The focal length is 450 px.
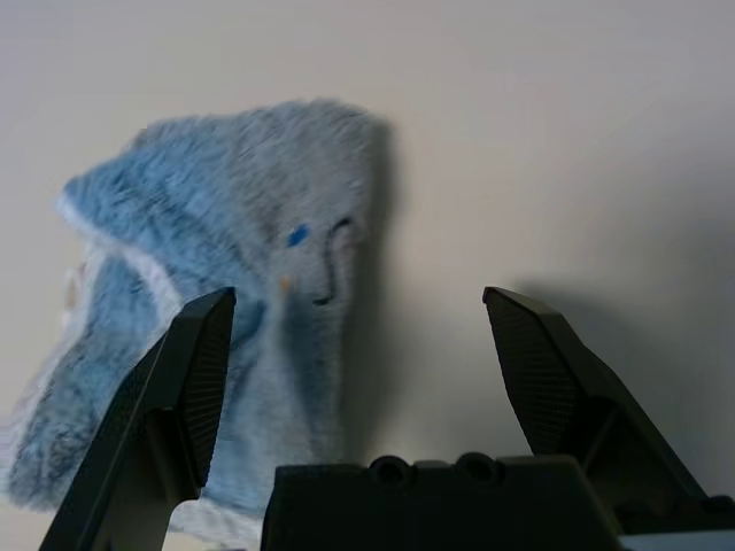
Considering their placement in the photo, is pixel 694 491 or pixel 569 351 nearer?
pixel 694 491

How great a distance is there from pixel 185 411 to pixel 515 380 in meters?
0.080

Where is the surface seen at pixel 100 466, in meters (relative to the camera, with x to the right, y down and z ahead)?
(-0.040, 0.029, 0.068)

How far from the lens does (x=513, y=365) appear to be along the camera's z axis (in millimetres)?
118

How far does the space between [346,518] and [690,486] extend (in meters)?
0.054

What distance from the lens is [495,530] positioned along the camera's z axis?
5.8cm

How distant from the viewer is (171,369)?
0.287 feet

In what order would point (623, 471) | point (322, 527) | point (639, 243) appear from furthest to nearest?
1. point (639, 243)
2. point (623, 471)
3. point (322, 527)

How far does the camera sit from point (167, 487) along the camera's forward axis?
0.085 meters

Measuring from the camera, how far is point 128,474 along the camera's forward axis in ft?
0.230

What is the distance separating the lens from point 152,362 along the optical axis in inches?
3.53

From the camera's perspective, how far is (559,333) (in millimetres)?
101

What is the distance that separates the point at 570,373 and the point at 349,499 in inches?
2.12

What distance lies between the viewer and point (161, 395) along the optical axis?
0.268 ft

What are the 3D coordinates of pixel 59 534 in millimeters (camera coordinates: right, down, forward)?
(-42, 36, 62)

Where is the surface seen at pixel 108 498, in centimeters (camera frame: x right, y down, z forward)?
(-3.6, 3.2, 6.4)

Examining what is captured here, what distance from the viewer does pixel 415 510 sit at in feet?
0.199

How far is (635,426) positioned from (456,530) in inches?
1.67

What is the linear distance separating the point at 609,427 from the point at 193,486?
0.083 m

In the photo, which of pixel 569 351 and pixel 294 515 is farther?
pixel 569 351

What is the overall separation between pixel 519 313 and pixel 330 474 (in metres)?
0.069

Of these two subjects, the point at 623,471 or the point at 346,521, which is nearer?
the point at 346,521

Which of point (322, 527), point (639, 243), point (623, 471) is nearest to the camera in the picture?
point (322, 527)
